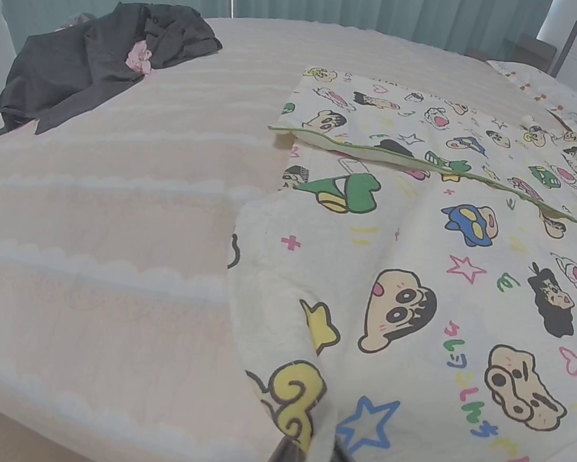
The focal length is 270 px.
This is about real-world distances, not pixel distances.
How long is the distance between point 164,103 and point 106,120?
73mm

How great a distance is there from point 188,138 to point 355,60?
1.458 feet

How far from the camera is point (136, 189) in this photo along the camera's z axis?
0.633ft

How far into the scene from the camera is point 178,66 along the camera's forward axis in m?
0.46

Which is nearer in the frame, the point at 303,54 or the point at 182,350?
the point at 182,350

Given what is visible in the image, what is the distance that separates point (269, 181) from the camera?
0.646 feet

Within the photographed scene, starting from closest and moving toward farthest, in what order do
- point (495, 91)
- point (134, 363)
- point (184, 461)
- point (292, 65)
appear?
point (184, 461) → point (134, 363) → point (292, 65) → point (495, 91)

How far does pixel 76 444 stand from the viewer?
0.09 metres

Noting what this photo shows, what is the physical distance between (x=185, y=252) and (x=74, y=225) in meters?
0.10

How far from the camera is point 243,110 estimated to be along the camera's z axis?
293 millimetres

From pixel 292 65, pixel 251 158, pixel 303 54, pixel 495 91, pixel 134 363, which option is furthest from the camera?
pixel 495 91

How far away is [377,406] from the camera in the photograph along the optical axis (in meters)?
0.09

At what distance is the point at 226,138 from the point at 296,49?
0.46m

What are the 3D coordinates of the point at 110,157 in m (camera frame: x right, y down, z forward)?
(-0.162, -0.074, 0.230)

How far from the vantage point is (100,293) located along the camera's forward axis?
0.13 m

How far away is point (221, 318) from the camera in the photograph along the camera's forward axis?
12.4cm

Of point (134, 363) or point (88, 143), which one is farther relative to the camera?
point (88, 143)

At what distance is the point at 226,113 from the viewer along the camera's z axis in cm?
28.8

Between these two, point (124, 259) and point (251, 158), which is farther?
point (251, 158)

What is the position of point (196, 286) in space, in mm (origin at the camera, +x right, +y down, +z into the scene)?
(-48, 28, 136)

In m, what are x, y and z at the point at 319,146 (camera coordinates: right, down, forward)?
(0.023, -0.066, 0.211)

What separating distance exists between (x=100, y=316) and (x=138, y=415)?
5.6 cm

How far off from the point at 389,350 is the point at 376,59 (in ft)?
2.16
